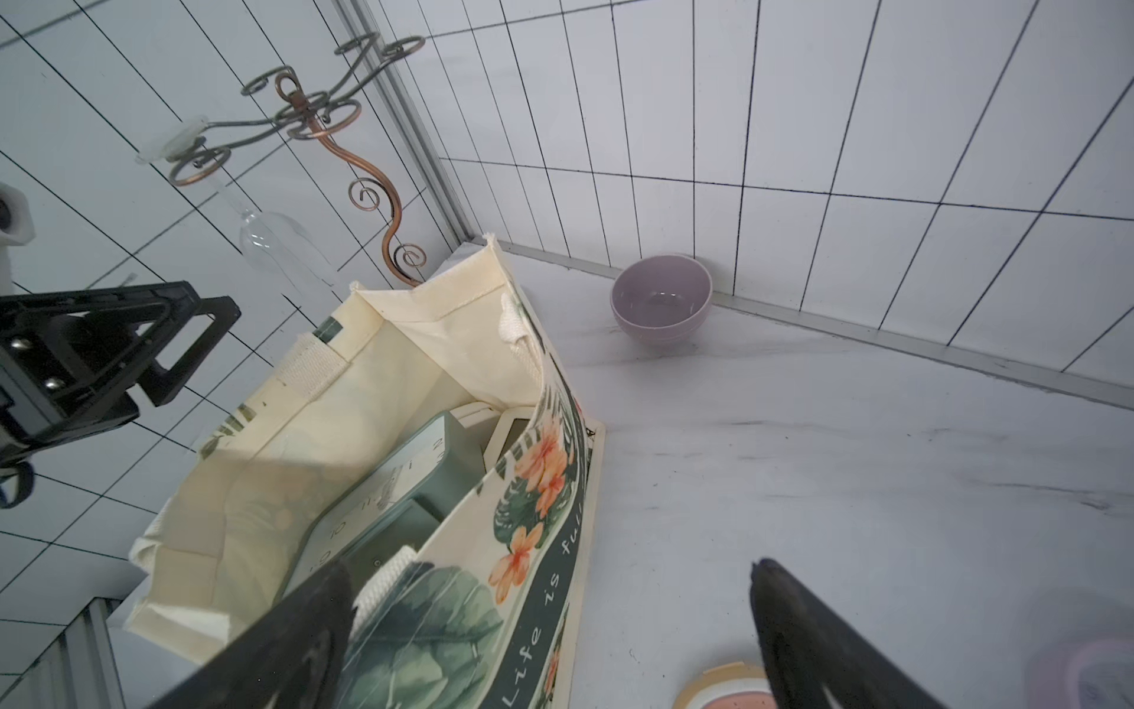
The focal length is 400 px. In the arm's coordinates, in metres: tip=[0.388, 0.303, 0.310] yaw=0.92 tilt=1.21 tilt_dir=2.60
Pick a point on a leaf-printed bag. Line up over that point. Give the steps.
Leaf-printed bag: at (466, 638)
Going straight down, the gripper lands at: (657, 690)
Gap right in the image ≈ -0.069 m
Gap up in the image ≈ 0.004 m
Image right, in the arm's axes = (cos(yaw), sin(yaw)) = (cos(0.92), sin(0.92)) = (0.606, 0.796)
Image up, in the arm's axes = (-sin(yaw), cos(yaw)) = (-0.796, 0.606)
Move = gap right × image right + gap up × image up = -0.069 × (0.606, 0.796) + 0.004 × (-0.796, 0.606) = (-0.045, -0.053) m
Goal = tip + move = (0.388, 0.303) + (-0.045, -0.053) = (0.343, 0.250) m
Length of the move = √((-0.045)² + (-0.053)²) = 0.070 m
Lined up already (within 0.02 m)? 0.070 ≥ 0.02, so no
